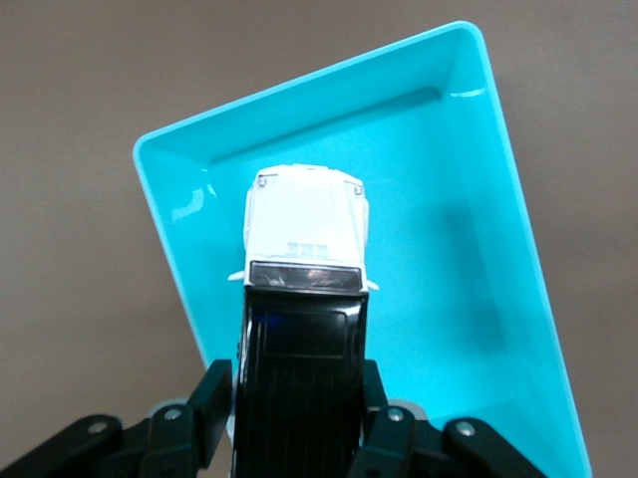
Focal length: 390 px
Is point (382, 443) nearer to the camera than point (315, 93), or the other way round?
point (382, 443)
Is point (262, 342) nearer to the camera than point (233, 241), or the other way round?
point (262, 342)
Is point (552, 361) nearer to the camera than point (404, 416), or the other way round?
point (404, 416)
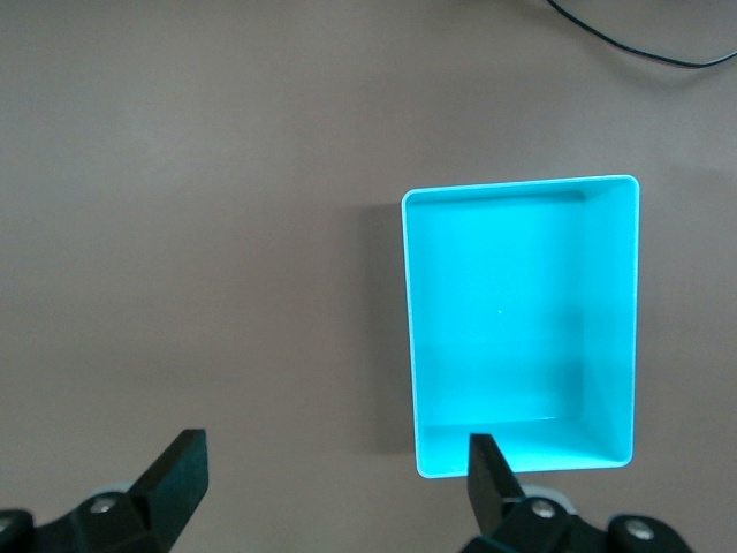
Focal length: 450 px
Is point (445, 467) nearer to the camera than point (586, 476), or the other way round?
point (445, 467)
